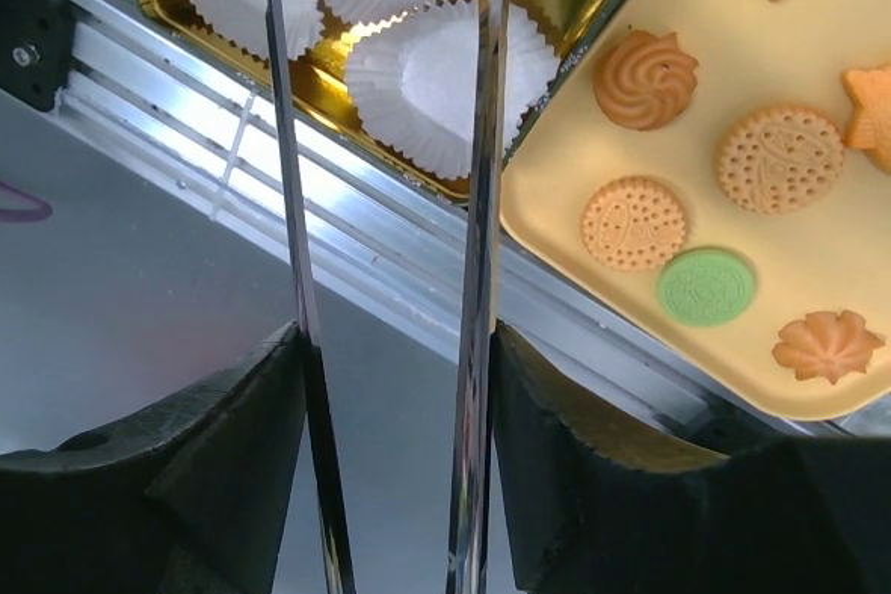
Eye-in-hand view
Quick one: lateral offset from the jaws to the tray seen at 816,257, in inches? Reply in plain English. The horizontal offset in the image from the tool tip to the tray seen at 816,257 is 7.4 inches to the right.
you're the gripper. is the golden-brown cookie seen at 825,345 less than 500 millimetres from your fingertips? yes
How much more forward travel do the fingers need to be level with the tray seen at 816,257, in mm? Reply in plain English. The axial distance from the jaws to the tray seen at 816,257 is 97 millimetres.
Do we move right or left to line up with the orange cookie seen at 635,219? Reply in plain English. To line up with the orange cookie seen at 635,219, the gripper must shift right.
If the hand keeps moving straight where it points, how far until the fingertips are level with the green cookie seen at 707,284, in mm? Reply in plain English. To be level with the green cookie seen at 707,284, the gripper must still advance 96 millimetres.
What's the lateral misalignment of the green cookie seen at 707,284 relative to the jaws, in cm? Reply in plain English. The left-right offset of the green cookie seen at 707,284 with respect to the end effector is 14.5 centimetres to the right.
